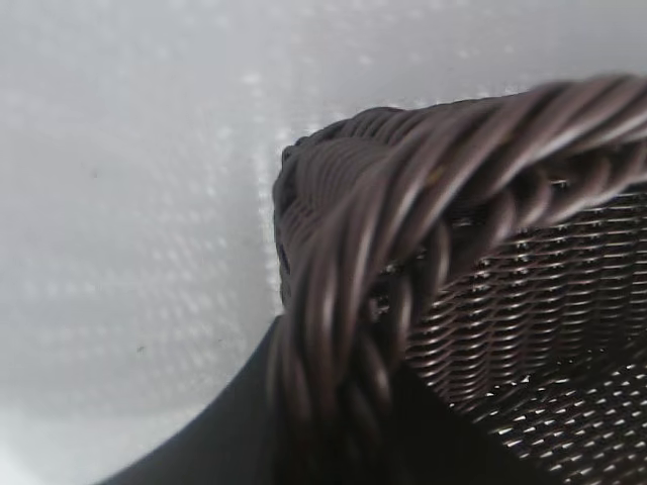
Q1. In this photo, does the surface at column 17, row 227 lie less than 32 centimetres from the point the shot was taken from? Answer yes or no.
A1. Yes

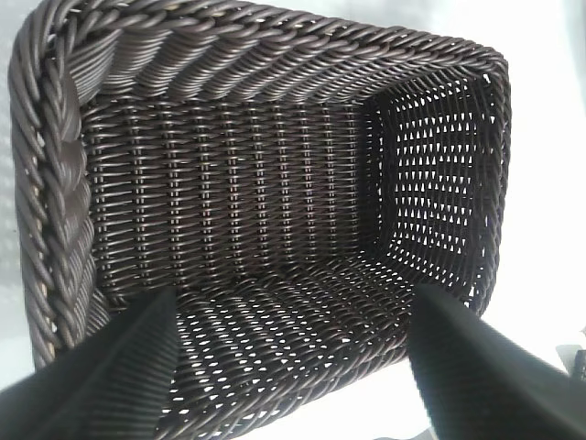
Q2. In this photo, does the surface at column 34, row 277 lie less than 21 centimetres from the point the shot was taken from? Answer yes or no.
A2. Yes

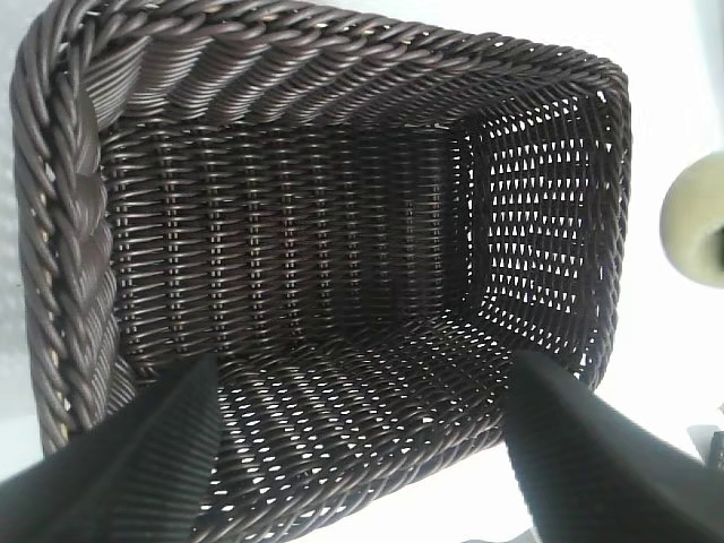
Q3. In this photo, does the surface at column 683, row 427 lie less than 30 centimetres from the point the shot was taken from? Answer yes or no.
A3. No

